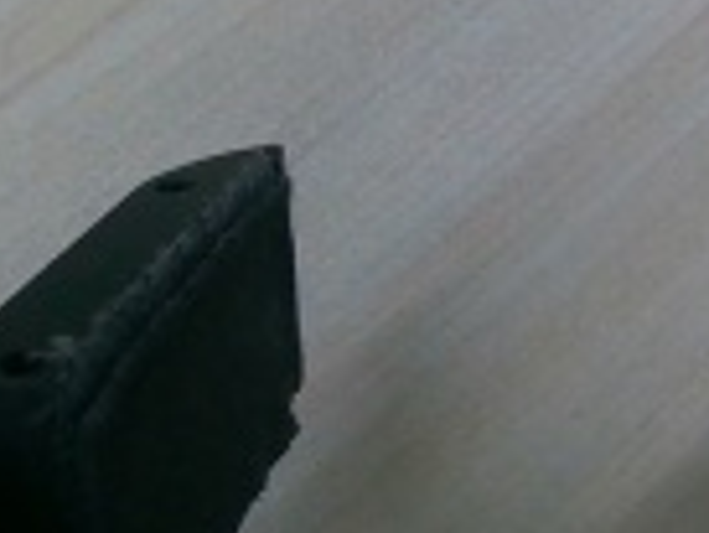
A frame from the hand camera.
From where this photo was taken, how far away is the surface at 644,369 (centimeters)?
11.9 centimeters

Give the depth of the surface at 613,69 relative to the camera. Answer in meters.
0.127 meters

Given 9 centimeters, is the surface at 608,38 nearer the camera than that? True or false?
False

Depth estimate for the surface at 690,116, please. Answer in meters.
0.124 meters

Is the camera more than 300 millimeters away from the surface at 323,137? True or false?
False

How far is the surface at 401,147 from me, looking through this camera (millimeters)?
129 millimeters

